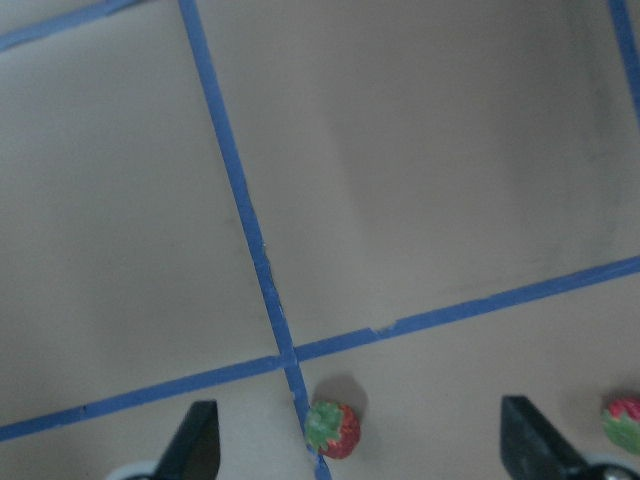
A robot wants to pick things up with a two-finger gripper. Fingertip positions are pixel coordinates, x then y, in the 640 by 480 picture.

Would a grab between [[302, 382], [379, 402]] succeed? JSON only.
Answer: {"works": false, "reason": "slips"}

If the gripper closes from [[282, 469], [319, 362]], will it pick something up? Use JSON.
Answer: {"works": false, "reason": "slips"}

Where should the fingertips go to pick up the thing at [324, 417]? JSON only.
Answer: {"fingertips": [[290, 421], [377, 426]]}

